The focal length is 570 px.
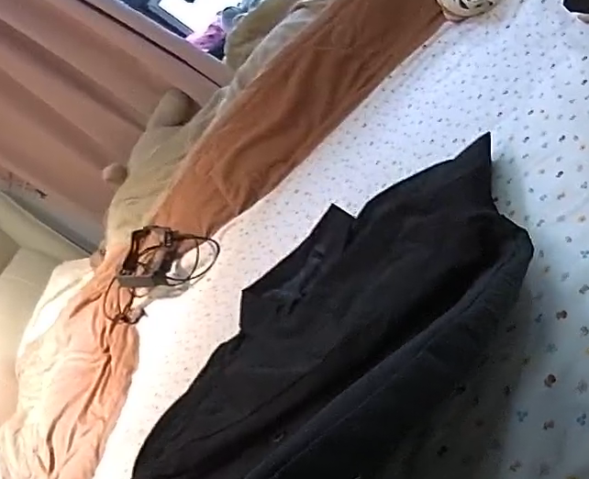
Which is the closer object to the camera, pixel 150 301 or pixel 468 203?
pixel 468 203

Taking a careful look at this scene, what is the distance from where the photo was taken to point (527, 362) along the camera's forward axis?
0.33 m

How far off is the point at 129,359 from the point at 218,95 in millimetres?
899

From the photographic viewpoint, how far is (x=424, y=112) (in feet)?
2.56

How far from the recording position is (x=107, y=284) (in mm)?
1326

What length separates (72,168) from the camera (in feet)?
6.79

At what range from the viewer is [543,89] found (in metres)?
0.54

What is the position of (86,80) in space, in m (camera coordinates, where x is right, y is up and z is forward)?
(-0.728, 0.611, 1.929)

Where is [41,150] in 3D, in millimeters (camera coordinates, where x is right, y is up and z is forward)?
(-954, 377, 2030)

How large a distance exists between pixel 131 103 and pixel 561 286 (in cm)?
187.4

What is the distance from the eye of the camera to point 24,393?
1449 mm

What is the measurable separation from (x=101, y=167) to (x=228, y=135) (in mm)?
1050

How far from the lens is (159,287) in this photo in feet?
3.95

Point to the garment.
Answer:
[368, 320]

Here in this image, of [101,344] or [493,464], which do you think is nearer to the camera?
[493,464]

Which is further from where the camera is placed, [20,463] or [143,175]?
[143,175]

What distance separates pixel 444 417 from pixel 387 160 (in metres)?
0.48

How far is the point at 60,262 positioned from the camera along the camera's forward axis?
2.08 m
